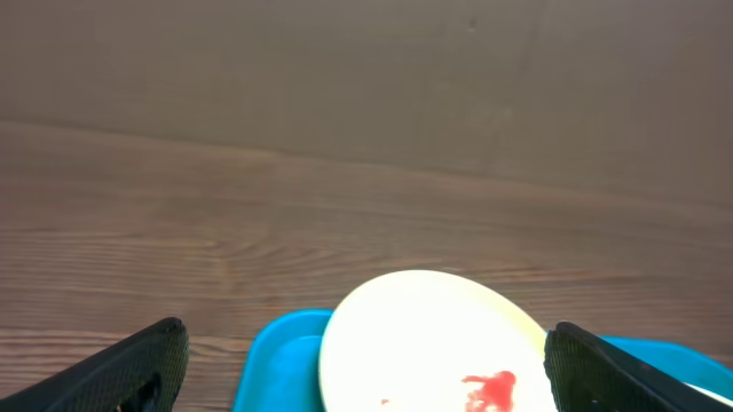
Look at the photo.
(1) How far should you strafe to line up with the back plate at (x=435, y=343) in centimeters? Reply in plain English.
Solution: The side-to-side move that centers the gripper on the back plate at (x=435, y=343) is 5.5 centimetres to the right.
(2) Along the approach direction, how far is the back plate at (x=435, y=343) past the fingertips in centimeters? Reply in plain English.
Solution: Depth-wise, along the approach, the back plate at (x=435, y=343) lies in front of the fingers by 15.2 centimetres.
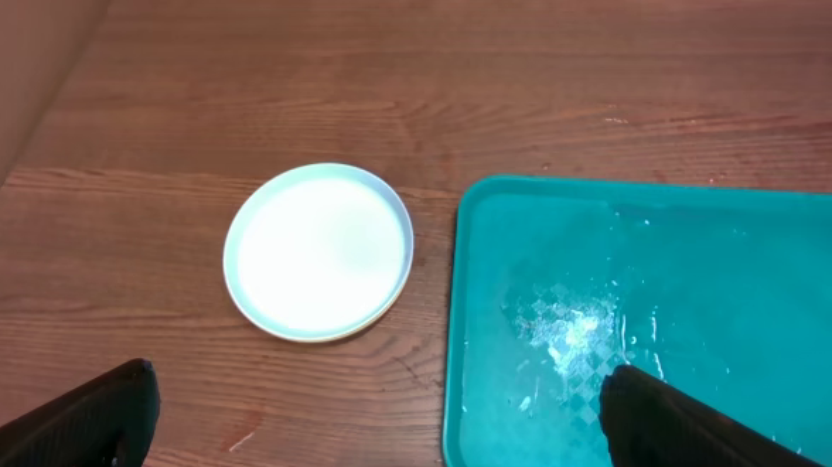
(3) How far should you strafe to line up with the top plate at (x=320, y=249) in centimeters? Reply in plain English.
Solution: The side-to-side move that centers the gripper on the top plate at (x=320, y=249) is 6.1 centimetres to the left.
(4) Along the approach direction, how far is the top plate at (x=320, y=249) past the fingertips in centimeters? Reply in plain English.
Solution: Depth-wise, along the approach, the top plate at (x=320, y=249) lies in front of the fingers by 33.4 centimetres.
